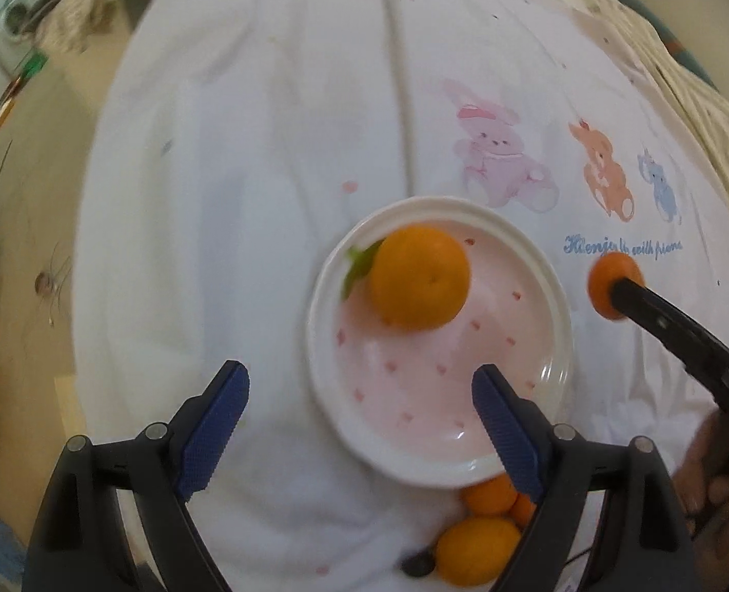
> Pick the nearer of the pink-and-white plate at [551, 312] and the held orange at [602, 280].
held orange
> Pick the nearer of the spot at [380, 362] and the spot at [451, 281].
spot at [451, 281]
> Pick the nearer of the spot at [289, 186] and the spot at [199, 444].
spot at [199, 444]
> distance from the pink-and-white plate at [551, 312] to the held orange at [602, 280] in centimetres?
7.6
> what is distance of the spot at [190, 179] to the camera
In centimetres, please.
16.8
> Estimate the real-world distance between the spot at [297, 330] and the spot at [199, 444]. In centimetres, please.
11.7
